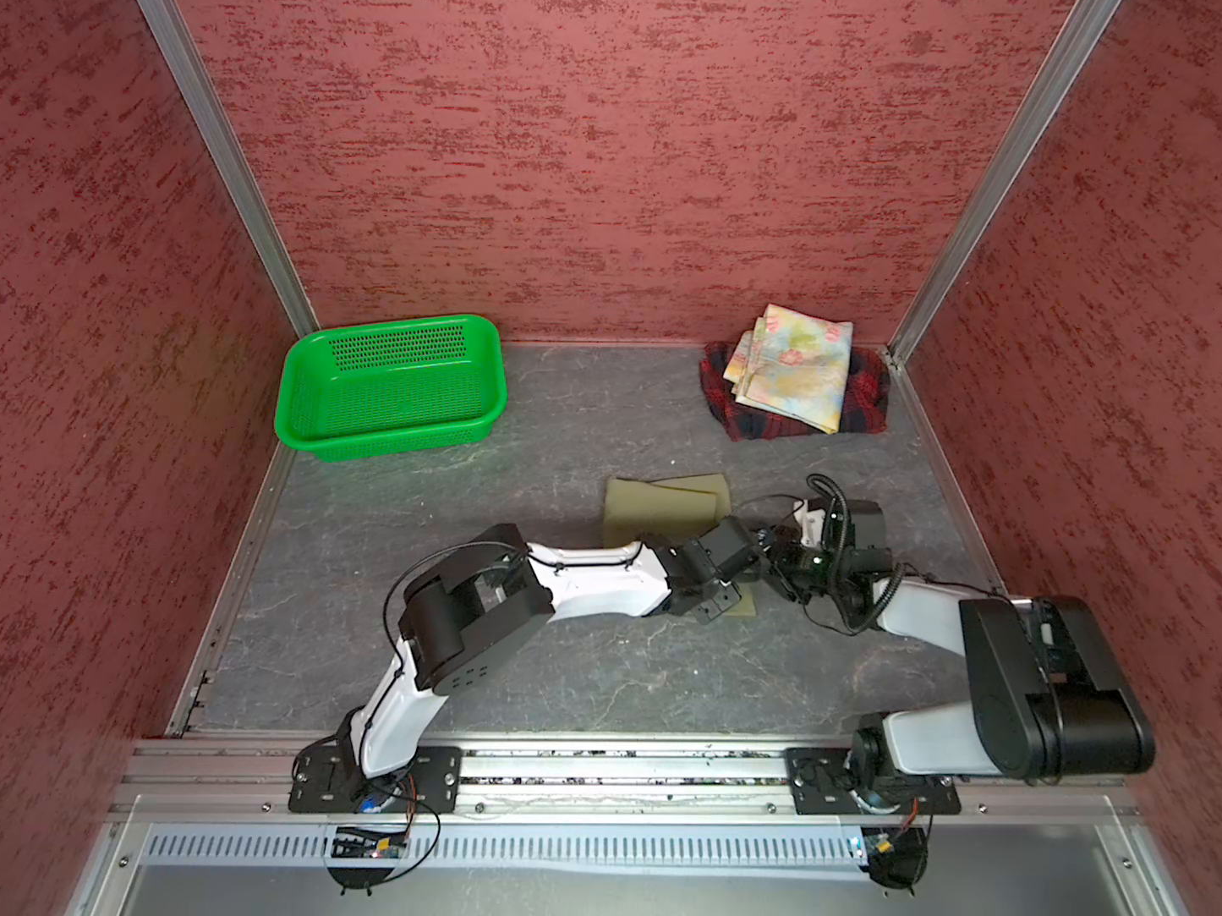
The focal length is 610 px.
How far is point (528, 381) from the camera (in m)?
1.191
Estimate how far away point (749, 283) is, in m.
1.151
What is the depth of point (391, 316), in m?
1.216
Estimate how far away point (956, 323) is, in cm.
111.1
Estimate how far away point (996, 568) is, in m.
0.999
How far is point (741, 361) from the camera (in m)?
1.118
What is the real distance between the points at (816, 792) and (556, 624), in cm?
38.2
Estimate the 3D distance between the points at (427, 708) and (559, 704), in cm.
28.1
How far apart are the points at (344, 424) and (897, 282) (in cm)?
106.2
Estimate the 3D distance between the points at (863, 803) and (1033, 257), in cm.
80.1
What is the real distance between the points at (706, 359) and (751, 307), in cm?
13.4
